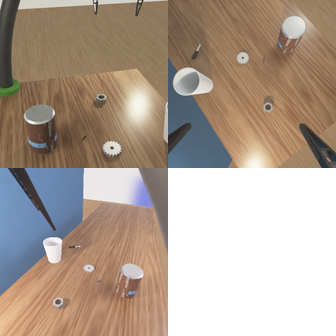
depth of the gear at (244,59)
Report lengths in mm. Digits only.
Answer: 417
I want to know how far the spot at (334,140) is from the camera. Report lengths in mm. Digits only.
Answer: 1016
Figure out whether the can at (291,33) or the plug at (195,52) is nearer the camera.
Answer: can
